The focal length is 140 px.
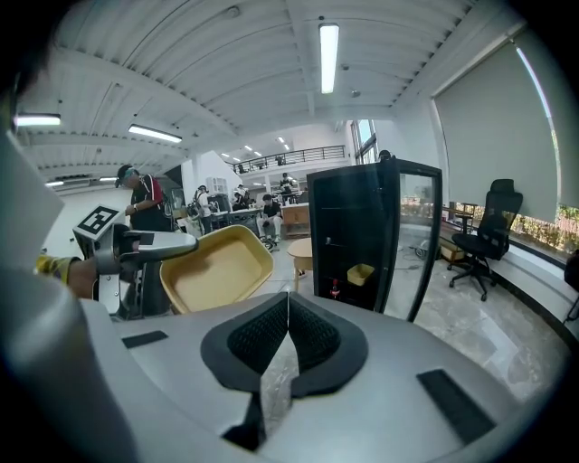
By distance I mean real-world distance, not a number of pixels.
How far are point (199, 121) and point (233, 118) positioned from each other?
0.746 m

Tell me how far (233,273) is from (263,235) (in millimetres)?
2839

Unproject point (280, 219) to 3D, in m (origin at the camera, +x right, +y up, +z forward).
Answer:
(-0.226, 0.192, 3.047)

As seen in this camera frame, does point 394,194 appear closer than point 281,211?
Yes

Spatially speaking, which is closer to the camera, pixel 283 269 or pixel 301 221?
pixel 283 269

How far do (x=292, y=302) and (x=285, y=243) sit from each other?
9.211 feet

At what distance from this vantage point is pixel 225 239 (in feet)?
0.833

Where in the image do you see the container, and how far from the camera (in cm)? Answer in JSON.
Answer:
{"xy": [218, 270], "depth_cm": 22.2}

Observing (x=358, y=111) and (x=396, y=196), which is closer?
(x=396, y=196)

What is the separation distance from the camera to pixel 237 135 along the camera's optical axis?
119.09 inches

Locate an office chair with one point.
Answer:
[484, 240]

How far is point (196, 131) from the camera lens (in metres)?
2.519

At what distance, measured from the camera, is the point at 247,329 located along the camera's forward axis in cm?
6.2

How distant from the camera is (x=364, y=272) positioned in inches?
29.23

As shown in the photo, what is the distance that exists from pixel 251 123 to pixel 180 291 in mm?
3727

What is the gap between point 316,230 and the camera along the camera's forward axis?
679 mm

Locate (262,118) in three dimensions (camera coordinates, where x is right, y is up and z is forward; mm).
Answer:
(-620, 2481, 2600)

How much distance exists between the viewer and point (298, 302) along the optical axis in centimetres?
9.0

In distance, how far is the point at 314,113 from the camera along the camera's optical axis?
2402mm
